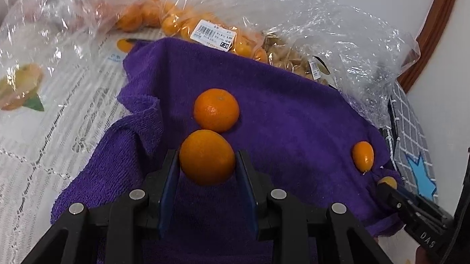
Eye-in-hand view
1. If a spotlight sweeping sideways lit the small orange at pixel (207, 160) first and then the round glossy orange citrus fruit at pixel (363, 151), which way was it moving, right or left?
right
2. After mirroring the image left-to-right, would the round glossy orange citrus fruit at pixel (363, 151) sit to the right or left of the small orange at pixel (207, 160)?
left
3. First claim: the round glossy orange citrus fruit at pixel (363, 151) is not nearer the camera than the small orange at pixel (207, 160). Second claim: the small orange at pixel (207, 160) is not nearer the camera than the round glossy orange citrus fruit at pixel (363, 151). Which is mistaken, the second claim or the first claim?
the second claim
